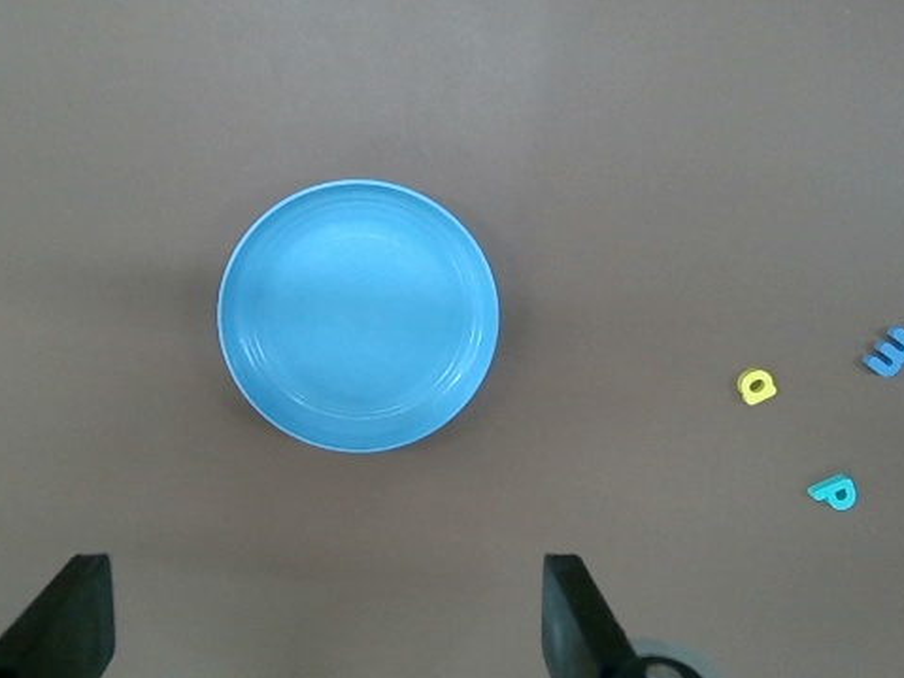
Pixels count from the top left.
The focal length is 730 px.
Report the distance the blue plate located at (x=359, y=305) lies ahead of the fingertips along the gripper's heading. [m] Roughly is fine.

0.37 m

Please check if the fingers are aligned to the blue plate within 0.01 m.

no

